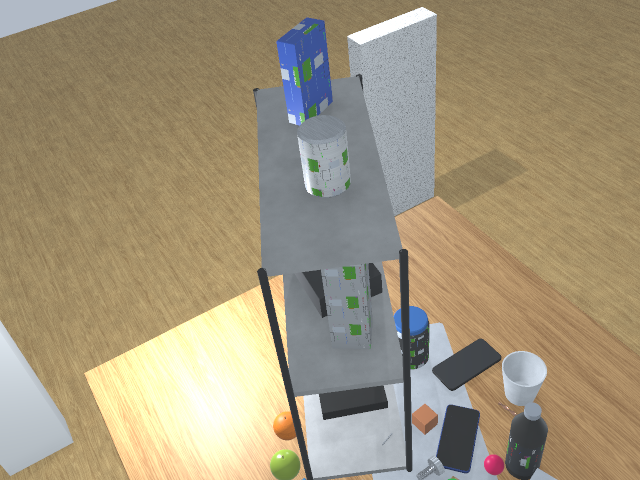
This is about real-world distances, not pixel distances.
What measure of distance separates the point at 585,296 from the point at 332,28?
256.8cm

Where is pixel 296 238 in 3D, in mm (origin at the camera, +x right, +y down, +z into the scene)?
(-35, -2, 1008)

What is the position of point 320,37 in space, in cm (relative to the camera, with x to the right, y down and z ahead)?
(0.1, -34.9, 116.9)

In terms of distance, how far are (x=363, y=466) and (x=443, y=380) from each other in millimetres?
275

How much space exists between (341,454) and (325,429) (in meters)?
0.07

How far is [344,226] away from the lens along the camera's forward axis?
101.6 cm

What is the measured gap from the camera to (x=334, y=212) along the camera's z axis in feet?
3.42

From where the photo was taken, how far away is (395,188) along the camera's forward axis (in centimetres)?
287.6

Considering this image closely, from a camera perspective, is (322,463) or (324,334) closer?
(324,334)

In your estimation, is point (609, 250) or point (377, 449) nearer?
point (377, 449)

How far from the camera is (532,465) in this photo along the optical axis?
51.42 inches

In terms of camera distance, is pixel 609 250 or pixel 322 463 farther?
pixel 609 250

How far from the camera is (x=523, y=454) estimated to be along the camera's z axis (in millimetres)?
1282

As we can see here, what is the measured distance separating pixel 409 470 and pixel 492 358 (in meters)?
0.34

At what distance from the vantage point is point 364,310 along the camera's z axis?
1.15 meters

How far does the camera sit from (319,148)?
1000mm

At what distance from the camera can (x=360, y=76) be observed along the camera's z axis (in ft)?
4.37

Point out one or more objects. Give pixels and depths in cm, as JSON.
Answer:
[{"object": "block", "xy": [425, 419], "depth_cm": 142.1}, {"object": "phone", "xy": [458, 438], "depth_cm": 141.5}]
